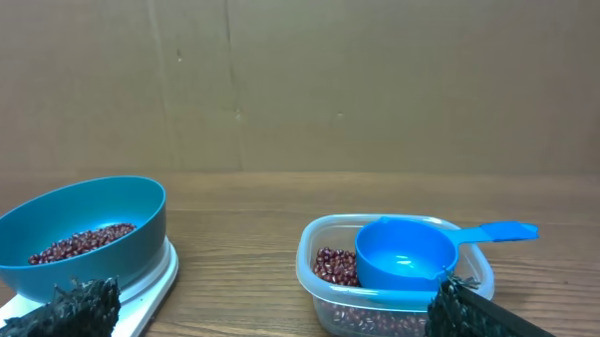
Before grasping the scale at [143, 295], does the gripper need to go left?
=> Yes.
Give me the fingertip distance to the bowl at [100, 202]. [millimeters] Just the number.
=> 379
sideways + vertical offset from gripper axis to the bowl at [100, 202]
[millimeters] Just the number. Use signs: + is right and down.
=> [-224, +124]
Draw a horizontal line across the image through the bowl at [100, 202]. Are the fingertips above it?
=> No.
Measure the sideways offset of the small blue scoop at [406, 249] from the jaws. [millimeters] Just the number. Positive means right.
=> +129
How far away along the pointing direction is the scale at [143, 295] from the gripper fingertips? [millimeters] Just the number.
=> 174
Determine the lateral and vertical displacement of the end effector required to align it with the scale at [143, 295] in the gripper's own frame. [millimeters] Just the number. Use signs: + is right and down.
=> [-138, +172]
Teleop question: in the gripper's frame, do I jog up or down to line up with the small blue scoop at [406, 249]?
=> down
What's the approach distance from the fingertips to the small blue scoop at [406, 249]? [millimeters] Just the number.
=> 198
